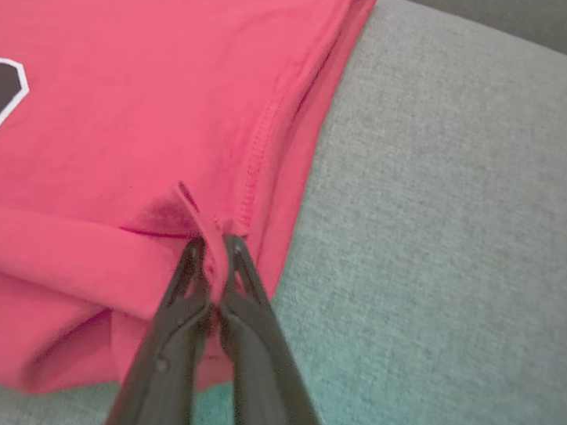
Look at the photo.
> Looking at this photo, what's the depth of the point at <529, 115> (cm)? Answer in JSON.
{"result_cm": 20.2}
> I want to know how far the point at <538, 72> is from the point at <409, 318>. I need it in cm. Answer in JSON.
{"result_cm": 16.3}
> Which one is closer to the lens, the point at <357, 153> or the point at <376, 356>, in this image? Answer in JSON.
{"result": "point at <376, 356>"}
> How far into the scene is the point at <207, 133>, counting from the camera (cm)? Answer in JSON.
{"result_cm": 15.4}
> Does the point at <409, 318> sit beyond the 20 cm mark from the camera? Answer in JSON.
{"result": false}
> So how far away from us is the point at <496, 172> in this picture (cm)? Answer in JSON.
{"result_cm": 18.0}
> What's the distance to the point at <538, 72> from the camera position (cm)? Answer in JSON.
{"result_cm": 22.5}
